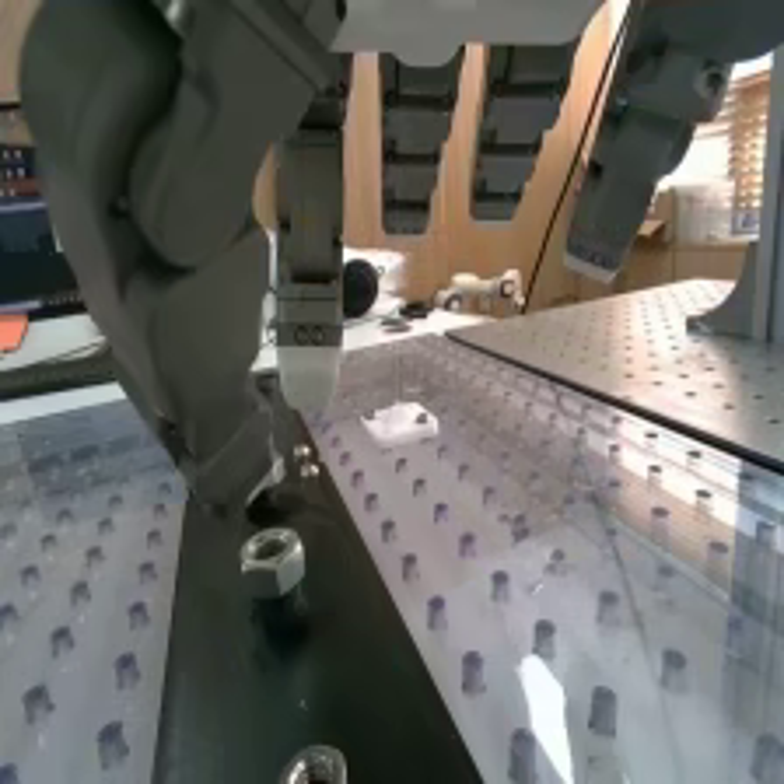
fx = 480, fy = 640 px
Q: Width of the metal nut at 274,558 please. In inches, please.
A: 0.7 inches
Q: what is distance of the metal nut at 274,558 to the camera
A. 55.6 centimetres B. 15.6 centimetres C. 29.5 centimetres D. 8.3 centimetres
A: B
